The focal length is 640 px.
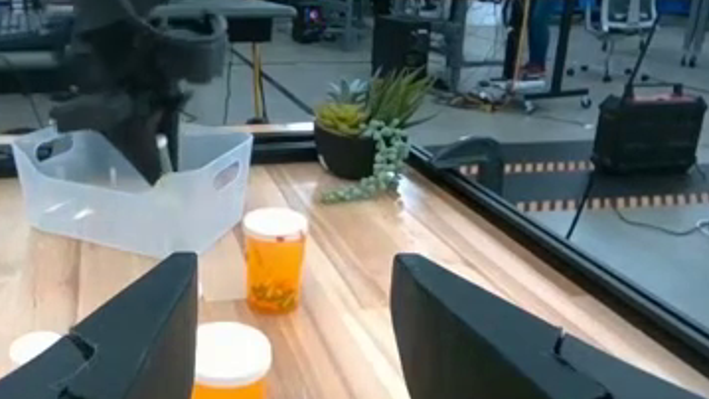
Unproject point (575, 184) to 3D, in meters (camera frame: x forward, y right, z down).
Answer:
(3.335, 1.054, -0.079)

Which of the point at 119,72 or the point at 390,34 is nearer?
the point at 119,72

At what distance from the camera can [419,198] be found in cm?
69.6

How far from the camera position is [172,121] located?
1.798 ft

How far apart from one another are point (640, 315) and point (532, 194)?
2.73 meters

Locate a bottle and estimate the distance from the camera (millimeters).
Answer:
(230, 398), 291 millimeters

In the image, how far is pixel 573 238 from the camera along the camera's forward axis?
2.77m

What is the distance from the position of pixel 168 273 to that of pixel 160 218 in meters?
0.43

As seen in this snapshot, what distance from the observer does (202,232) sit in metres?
0.53

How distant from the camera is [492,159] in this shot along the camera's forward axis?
2.558ft

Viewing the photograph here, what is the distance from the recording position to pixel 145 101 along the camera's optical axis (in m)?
0.49

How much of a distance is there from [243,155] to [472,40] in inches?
171.22

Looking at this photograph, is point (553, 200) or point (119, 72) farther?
point (553, 200)

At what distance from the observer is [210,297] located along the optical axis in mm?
474

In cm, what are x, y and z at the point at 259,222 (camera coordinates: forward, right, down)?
(44.9, -6.8, 1.6)

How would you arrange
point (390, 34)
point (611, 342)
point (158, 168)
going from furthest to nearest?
point (390, 34), point (158, 168), point (611, 342)

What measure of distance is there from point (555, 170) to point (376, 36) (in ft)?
5.62

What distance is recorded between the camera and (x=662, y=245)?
9.083 ft
